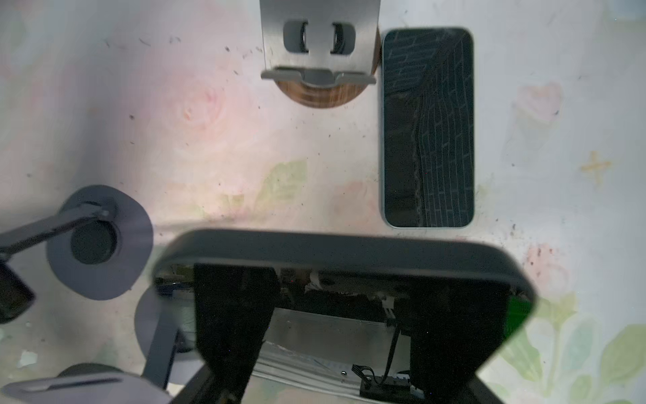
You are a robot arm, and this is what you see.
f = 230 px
[request] At what distance from the camera does the point at (255, 156) appear? Roughly is fine.
[reply] 186 millimeters.
[request] Estimate depth: the point at (432, 365). Roughly is fine.
[reply] 57 millimeters.
[request] How far from the flat phone at (428, 127) is the grey stand at (320, 42)? Roughly is fine.
[reply] 100 millimeters.
[request] Work out how far the point at (465, 131) is from the camera's viewpoint. Roughly is fine.
[reply] 178 millimeters.
[request] Need to know if the grey stand at (320, 42) is further from the camera than the flat phone at (428, 127).
[reply] No.
[request] In this picture, how far from the camera is the point at (137, 270)? Roughly is fine.
[reply] 184 millimeters.
[request] Give me the range from the camera to the point at (163, 60). Roughly is fine.
[reply] 189 millimeters.
[request] I'd like the distance from the camera to the point at (521, 377). Roughly is fine.
[reply] 182 millimeters.
